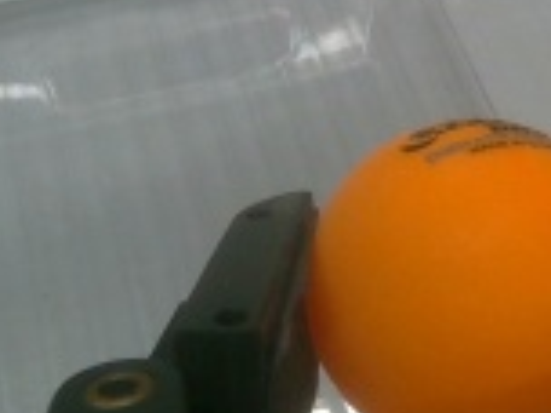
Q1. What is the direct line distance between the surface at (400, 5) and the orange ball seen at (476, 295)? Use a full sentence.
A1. A string stretched from the surface at (400, 5) to the orange ball seen at (476, 295) would measure 17.7cm.

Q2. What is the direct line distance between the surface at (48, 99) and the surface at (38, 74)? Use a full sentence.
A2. A string stretched from the surface at (48, 99) to the surface at (38, 74) would measure 0.9cm.

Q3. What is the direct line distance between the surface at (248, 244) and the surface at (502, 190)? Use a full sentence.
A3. A string stretched from the surface at (248, 244) to the surface at (502, 190) would measure 2.9cm.

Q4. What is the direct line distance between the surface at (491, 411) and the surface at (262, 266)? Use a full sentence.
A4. A string stretched from the surface at (491, 411) to the surface at (262, 266) would measure 2.6cm.

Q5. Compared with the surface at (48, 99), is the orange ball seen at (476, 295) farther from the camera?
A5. no

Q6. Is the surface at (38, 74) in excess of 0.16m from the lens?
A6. yes

